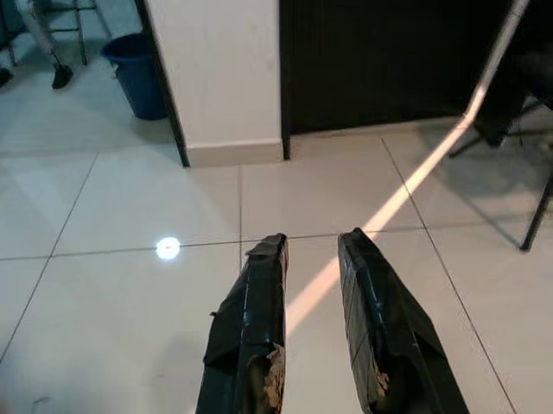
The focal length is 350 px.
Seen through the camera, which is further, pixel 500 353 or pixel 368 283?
pixel 500 353

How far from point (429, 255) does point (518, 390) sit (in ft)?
1.15

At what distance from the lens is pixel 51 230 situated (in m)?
1.08

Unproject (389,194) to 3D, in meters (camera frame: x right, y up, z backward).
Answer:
(0.363, 0.023, -1.131)

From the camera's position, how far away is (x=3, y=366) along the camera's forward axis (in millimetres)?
831

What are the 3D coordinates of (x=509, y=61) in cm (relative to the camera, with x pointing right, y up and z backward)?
(77.5, 46.6, -116.2)

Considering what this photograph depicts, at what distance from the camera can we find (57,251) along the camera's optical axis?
1.02 metres

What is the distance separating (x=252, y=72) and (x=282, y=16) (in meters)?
0.17

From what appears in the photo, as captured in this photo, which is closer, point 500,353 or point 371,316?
point 371,316

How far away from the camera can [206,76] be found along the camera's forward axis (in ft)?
3.41

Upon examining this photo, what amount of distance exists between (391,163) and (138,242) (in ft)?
2.87

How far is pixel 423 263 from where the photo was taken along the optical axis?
0.95m

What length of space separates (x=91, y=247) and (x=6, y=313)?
25.2 centimetres

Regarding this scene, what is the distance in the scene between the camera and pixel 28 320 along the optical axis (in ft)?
2.92

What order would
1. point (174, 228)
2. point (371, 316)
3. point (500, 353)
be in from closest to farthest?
1. point (371, 316)
2. point (500, 353)
3. point (174, 228)

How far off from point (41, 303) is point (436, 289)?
103.6cm

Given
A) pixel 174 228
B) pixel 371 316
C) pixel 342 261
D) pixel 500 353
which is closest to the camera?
pixel 371 316

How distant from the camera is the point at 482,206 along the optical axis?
1.08m

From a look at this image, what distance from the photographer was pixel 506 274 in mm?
914

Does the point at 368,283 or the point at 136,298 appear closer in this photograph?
the point at 368,283

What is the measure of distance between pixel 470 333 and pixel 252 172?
78.5 centimetres

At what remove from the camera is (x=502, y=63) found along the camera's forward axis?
1.20 m

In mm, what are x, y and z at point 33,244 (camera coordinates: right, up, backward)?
(-730, -130, -1040)
